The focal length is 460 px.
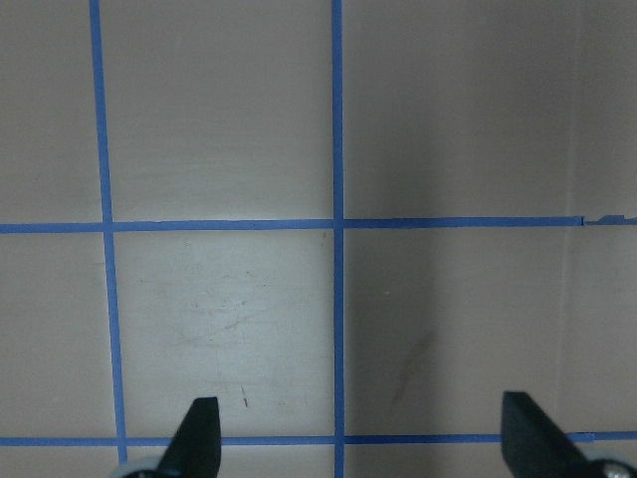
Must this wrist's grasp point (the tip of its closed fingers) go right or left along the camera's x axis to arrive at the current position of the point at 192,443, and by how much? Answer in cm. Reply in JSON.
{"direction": "left", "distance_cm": 4.5}

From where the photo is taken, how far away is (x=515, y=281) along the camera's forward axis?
48.8 cm

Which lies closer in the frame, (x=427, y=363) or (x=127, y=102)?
(x=127, y=102)

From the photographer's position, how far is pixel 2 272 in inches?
19.17

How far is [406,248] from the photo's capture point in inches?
19.04

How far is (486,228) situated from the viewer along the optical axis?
48.1 centimetres

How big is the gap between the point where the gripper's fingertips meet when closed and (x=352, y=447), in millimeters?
391

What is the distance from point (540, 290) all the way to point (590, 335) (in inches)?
2.96

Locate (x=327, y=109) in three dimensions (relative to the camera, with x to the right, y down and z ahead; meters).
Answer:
(0.007, -0.133, 0.466)

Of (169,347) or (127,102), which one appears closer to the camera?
(127,102)

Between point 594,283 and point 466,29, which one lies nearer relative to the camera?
point 466,29

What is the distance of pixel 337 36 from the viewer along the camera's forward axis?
45.8 centimetres

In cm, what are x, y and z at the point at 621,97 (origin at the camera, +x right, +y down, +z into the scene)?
(30.4, -14.5, 46.4)

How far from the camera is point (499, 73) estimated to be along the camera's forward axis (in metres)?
0.462

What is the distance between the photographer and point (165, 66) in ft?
1.512

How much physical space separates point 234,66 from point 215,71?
0.064ft

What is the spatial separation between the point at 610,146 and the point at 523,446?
0.444 metres

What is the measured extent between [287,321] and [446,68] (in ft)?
1.005

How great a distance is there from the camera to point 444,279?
0.488 m

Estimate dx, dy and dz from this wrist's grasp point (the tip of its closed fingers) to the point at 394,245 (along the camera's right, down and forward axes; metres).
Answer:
(0.065, -0.053, 0.323)

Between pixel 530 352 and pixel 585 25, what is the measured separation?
338 mm

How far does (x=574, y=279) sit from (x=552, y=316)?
0.148 feet

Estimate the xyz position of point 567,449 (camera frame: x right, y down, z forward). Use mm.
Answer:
(60, 51, 111)

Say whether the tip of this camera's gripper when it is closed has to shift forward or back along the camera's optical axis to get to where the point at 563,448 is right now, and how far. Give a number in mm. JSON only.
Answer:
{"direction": "back", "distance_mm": 48}

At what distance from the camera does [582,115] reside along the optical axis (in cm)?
46.7
